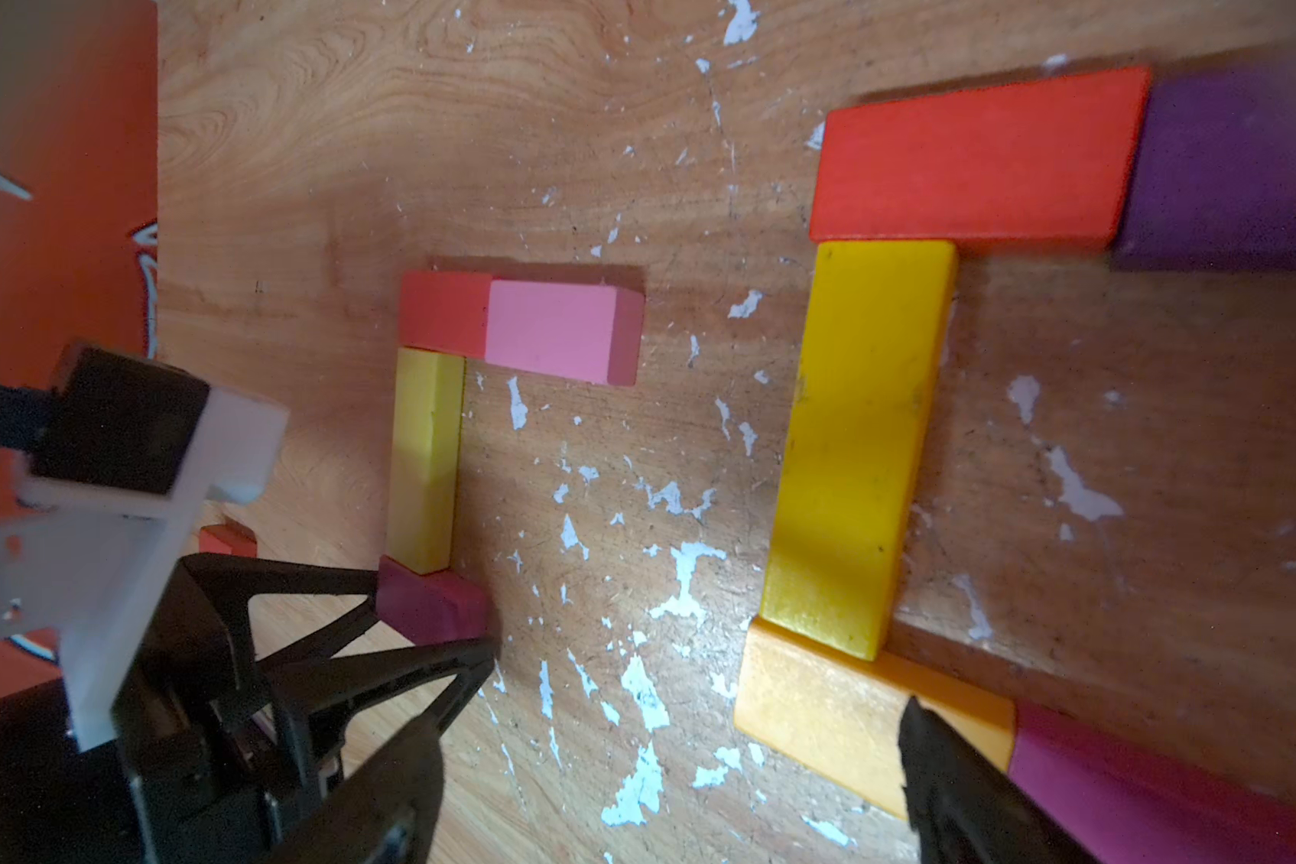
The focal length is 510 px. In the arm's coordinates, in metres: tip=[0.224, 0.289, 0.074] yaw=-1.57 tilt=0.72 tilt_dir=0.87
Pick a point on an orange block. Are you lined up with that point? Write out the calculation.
Orange block: pixel (819, 716)
Spot straight below the gripper: (773, 656)
Error right in the picture ≈ 0.012 m
Error up in the picture ≈ -0.011 m
Picture right, in the arm's axes = (cos(yaw), sin(yaw)) = (cos(-1.57), sin(-1.57)) = (0.001, -1.000)
Picture up, in the arm's axes = (-sin(yaw), cos(yaw)) = (1.000, 0.001)
Move = error right × picture right + error up × picture up = 0.012 × (0.001, -1.000) + (-0.011) × (1.000, 0.001) = (-0.011, -0.012) m
Goal = tip + move = (0.224, 0.289) + (-0.011, -0.012) = (0.213, 0.277) m
Distance to move = √((-0.011)² + (-0.012)²) = 0.016 m
Lined up (within 0.02 m)? 0.016 < 0.02, so yes
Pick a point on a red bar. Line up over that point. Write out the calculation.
Red bar: pixel (971, 158)
Spot straight below the gripper: (773, 656)
Error right in the picture ≈ 0.043 m
Error up in the picture ≈ 0.107 m
Picture right, in the arm's axes = (cos(yaw), sin(yaw)) = (cos(-1.57), sin(-1.57)) = (0.001, -1.000)
Picture up, in the arm's axes = (-sin(yaw), cos(yaw)) = (1.000, 0.001)
Move = error right × picture right + error up × picture up = 0.043 × (0.001, -1.000) + 0.107 × (1.000, 0.001) = (0.107, -0.043) m
Goal = tip + move = (0.224, 0.289) + (0.107, -0.043) = (0.331, 0.246) m
Distance to move = √(0.107² + (-0.043)²) = 0.115 m
Lined up already (within 0.02 m)? 0.115 ≥ 0.02, so no
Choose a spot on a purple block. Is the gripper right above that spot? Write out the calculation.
Purple block: pixel (1239, 166)
Spot straight below the gripper: (773, 656)
Error right in the picture ≈ 0.082 m
Error up in the picture ≈ 0.095 m
Picture right, in the arm's axes = (cos(yaw), sin(yaw)) = (cos(-1.57), sin(-1.57)) = (0.001, -1.000)
Picture up, in the arm's axes = (-sin(yaw), cos(yaw)) = (1.000, 0.001)
Move = error right × picture right + error up × picture up = 0.082 × (0.001, -1.000) + 0.095 × (1.000, 0.001) = (0.095, -0.082) m
Goal = tip + move = (0.224, 0.289) + (0.095, -0.082) = (0.319, 0.207) m
Distance to move = √(0.095² + (-0.082)²) = 0.125 m
Lined up (within 0.02 m)? 0.125 ≥ 0.02, so no
